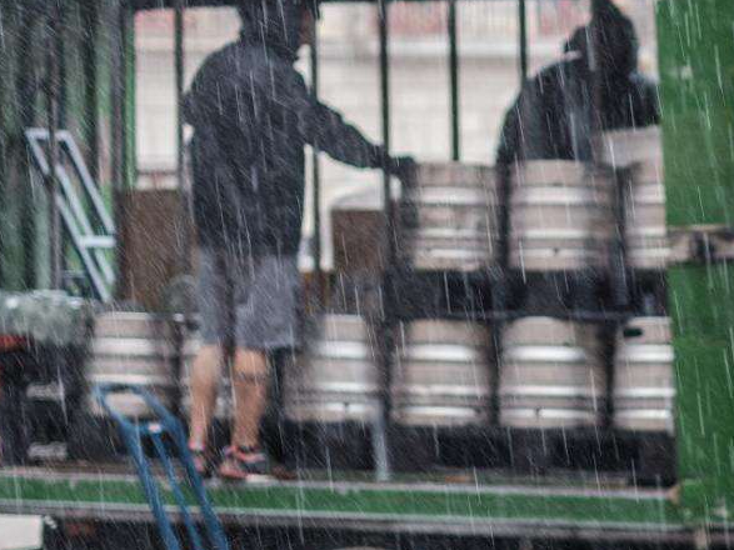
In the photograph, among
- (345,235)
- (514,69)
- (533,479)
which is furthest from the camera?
(514,69)

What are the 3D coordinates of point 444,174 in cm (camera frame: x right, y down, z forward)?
(29, -38, 714)

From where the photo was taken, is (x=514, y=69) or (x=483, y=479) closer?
(x=483, y=479)

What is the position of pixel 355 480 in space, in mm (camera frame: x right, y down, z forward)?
(-39, 733, 6767)

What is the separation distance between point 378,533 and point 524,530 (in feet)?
1.99

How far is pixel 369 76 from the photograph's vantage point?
32349 millimetres

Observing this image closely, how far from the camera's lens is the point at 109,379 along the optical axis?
7.43 metres

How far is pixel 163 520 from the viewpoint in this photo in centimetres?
663

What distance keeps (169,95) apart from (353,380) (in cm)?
2478

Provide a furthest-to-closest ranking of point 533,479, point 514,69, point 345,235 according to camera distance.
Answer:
point 514,69 → point 345,235 → point 533,479

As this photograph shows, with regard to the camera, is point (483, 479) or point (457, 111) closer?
point (483, 479)

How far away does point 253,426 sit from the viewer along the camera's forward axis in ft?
22.9

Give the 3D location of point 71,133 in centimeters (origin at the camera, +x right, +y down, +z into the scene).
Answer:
(-135, -65, 875)

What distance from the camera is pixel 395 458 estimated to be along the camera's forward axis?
7.03m

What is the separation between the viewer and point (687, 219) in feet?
20.3

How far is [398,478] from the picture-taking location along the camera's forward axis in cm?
676

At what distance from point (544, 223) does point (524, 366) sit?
0.56 m

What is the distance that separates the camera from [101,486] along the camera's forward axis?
704 cm

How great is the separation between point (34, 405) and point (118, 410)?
544 millimetres

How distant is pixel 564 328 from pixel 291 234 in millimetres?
1108

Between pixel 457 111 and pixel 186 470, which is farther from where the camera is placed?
pixel 457 111

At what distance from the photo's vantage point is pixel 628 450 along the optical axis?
6713 millimetres

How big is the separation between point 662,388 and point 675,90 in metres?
1.11
